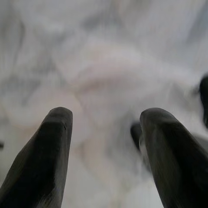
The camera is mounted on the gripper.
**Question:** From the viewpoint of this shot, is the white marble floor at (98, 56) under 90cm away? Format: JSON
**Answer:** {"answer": true}

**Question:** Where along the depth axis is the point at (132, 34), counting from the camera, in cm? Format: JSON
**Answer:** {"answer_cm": 60.9}

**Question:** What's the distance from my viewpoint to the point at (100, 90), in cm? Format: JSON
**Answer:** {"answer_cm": 62.7}

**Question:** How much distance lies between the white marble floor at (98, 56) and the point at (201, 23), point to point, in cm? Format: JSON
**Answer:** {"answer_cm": 35.7}

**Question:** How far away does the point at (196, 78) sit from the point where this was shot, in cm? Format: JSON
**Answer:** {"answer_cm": 60.6}

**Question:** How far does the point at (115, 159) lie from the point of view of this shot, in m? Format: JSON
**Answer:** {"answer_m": 0.631}

